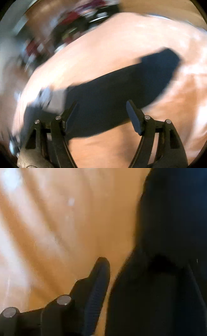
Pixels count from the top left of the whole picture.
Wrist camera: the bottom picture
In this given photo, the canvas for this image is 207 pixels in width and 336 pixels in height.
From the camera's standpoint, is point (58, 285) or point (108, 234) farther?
point (108, 234)

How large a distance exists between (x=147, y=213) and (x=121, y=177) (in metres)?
0.042

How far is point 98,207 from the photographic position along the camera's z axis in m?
0.143

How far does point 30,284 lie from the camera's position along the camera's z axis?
10.9 centimetres

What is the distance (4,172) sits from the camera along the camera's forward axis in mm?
131

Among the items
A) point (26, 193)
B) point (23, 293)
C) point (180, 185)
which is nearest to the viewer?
point (23, 293)

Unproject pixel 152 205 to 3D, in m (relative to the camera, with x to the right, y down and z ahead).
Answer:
(0.039, -0.037, 0.148)

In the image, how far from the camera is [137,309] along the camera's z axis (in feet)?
0.372

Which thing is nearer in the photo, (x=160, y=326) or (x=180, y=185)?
(x=160, y=326)

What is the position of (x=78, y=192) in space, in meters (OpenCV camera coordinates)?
(-0.020, -0.045, 0.144)

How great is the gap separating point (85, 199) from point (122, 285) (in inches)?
2.74

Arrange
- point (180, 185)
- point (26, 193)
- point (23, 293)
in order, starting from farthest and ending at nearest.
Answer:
point (180, 185)
point (26, 193)
point (23, 293)

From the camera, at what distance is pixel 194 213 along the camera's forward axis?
147 mm

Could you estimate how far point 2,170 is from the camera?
0.131 metres

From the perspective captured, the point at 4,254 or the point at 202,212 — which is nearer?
the point at 4,254

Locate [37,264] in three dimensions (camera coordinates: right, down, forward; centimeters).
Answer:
(-4.1, 0.9, 11.5)

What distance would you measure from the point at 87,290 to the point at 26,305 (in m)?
0.042

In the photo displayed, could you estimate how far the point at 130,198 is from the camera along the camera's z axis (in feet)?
0.502

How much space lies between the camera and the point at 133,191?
157mm

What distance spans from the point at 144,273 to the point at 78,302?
55 millimetres

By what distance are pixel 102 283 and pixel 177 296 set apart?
4.9cm

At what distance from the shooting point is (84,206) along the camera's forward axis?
140mm

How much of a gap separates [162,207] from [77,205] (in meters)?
0.067
